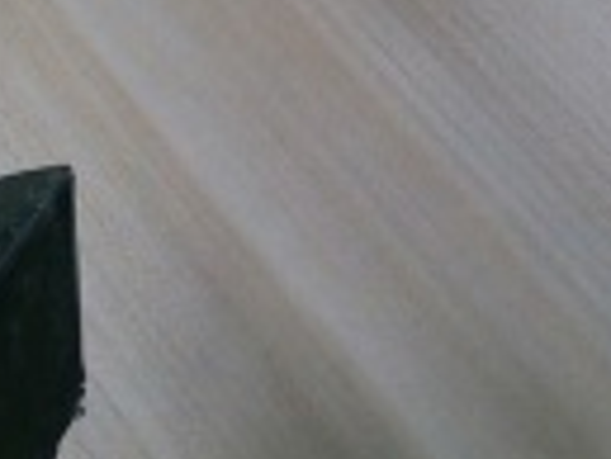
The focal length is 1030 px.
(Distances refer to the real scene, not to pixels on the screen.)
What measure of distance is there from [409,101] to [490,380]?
4.1 cm

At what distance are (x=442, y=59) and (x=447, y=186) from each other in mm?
20

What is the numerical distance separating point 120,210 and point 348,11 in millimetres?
45

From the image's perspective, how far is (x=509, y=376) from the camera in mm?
138

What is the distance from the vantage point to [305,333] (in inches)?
5.55

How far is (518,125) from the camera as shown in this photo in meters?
0.15

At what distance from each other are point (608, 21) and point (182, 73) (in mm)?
64

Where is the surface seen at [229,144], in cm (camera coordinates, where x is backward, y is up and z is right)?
(-14.9, 1.2, -1.1)

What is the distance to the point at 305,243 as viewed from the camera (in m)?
0.14

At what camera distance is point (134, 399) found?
5.49 inches

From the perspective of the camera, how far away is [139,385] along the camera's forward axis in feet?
0.46

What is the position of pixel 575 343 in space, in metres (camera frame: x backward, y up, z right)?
(-0.139, -0.015, 0.036)

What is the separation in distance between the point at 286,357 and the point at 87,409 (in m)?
0.03

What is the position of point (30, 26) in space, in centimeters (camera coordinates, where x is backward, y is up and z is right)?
(-15.5, 3.1, -4.1)

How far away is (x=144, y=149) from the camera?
14.9cm

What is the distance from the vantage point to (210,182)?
0.15 metres

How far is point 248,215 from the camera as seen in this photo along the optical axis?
0.479 feet

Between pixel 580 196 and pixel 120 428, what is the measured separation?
0.07 m
